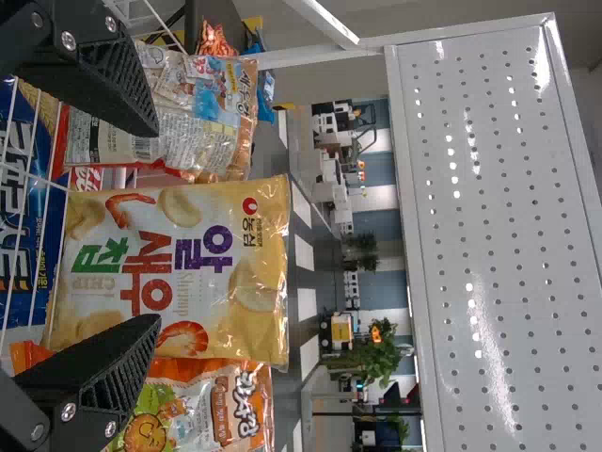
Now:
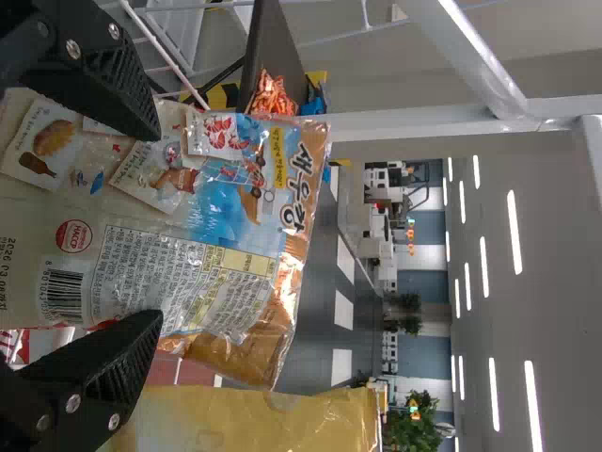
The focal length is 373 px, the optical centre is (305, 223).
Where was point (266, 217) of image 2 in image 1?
[229, 107]
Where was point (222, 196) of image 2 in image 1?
[207, 96]
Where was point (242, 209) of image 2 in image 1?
[217, 103]
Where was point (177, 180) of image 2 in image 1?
[185, 89]
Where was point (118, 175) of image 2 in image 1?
[157, 87]
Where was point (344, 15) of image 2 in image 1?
out of view
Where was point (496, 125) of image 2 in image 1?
[345, 54]
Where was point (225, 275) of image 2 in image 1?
[213, 134]
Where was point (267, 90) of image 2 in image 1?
[210, 39]
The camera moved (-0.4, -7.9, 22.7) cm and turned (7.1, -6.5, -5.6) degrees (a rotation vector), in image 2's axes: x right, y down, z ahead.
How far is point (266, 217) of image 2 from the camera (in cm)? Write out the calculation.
Same point in image 1: (229, 107)
Lens distortion: small
With the camera's turn undone = (229, 107) rotated by (-7.1, 6.5, 5.6) degrees = (283, 153)
Disparity in y = 153 - 217 = -64 px
Pixels from centre = 153 - 223 = -70 px
Depth = (focal length · move down - pixels from centre · move ahead) / disparity = (373 · (-7.9) - (-70) · 22.7) / (-64) = (-2946.7 - (-1589)) / (-64) = -1357.7 / (-64) = 21.2 cm
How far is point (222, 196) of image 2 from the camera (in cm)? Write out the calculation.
Same point in image 1: (207, 96)
Lens distortion: small
With the camera's turn undone = (207, 96) rotated by (-7.1, 6.5, 5.6) degrees = (263, 141)
Disparity in y = 141 - 196 = -55 px
Pixels from centre = 141 - 223 = -82 px
Depth = (focal length · move down - pixels from centre · move ahead) / disparity = (373 · (-7.9) - (-82) · 22.7) / (-55) = (-2946.7 - (-1861.4)) / (-55) = -1085.3 / (-55) = 19.7 cm
